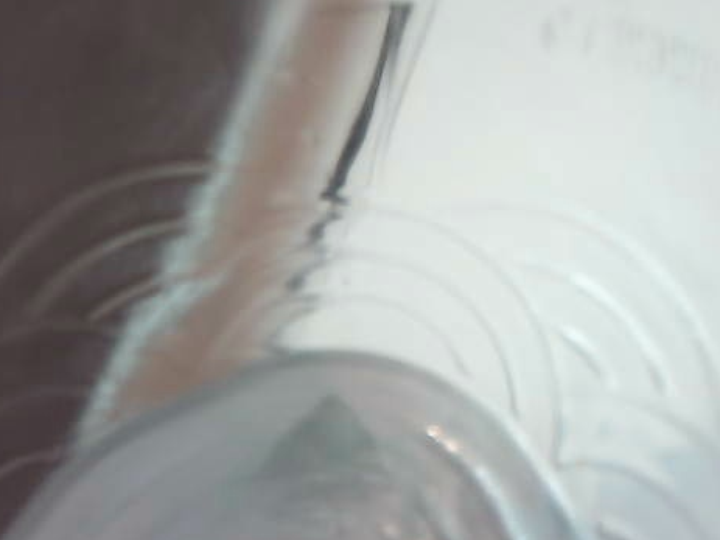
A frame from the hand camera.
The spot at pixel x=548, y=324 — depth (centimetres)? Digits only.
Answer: 25.4
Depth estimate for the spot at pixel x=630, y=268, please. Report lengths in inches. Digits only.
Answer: 9.3
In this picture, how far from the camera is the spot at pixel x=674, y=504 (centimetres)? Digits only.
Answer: 20.5
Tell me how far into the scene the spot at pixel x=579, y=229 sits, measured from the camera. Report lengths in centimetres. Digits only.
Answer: 25.6
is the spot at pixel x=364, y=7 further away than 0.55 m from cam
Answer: Nope.
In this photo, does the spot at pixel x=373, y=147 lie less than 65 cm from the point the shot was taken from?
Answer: Yep.
